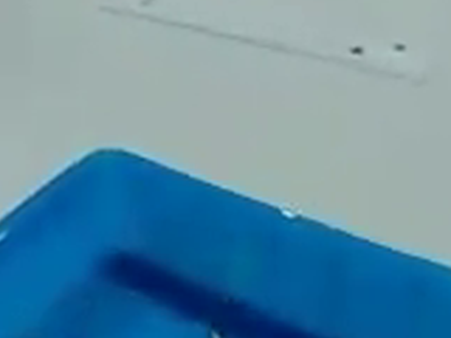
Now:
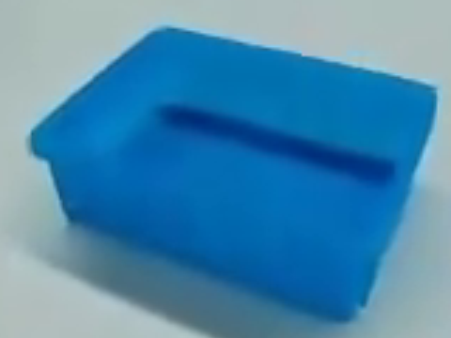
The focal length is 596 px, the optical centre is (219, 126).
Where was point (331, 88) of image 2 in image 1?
[345, 269]
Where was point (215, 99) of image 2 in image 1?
[181, 256]
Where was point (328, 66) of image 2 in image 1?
[343, 237]
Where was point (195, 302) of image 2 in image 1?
out of view
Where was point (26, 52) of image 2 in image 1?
out of view
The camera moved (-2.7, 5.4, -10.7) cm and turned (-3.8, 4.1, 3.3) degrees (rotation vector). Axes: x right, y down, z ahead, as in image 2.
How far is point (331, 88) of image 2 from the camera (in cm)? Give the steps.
In image 1: (345, 269)
Lens distortion: too large to triangulate
Estimated depth ≈ 30.9 cm
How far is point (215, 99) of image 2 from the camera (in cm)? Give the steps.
In image 1: (181, 256)
Lens distortion: small
Corrected for the turn = (181, 256) rotated by (3.8, -4.1, -3.3) degrees = (145, 219)
Shift in y = 219 − 99 = 120 px
Pixels from centre = 219 − 126 = 93 px
Depth = (focal length × move down − pixels from centre × move ahead) / shift = (596 × 5.4 − 93 × (-10.7)) / 120 = (3218.4 − (-995.1)) / 120 = 4213.5 / 120 = 35.1 cm
